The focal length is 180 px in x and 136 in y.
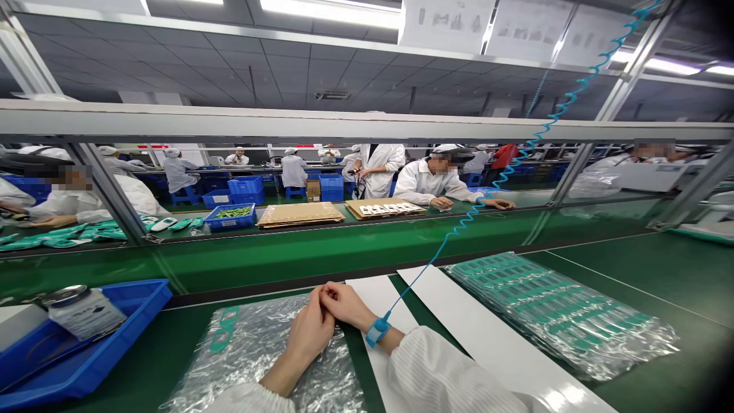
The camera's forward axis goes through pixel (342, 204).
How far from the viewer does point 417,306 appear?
0.383m

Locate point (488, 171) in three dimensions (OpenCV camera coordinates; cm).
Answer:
(456.9, -136.2, 560.7)

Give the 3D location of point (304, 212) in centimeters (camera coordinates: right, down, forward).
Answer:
(-19.7, 6.2, 93.2)

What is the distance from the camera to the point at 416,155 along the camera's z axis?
4587 millimetres

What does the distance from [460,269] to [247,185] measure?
339.8 centimetres

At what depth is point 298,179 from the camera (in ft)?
11.179

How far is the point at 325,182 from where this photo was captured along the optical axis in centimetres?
315.2

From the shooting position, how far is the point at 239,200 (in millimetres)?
3293

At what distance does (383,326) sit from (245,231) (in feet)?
2.344

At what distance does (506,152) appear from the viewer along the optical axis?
4613 mm

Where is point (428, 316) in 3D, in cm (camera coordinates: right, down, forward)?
(17.3, 30.4, 36.1)

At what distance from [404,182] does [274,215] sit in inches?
35.26

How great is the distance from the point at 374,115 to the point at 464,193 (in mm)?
1175

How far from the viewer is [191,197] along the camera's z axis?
12.266ft

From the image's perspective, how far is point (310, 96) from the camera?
4157mm

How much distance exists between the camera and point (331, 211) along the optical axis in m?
0.943
